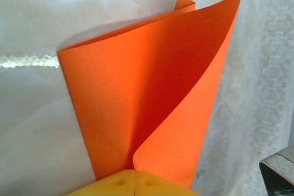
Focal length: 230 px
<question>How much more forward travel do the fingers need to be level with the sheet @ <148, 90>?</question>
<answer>1.3 cm</answer>
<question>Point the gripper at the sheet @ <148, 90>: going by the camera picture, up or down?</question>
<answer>Up</answer>
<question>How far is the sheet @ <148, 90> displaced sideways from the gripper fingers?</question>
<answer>Right: 0.5 cm</answer>
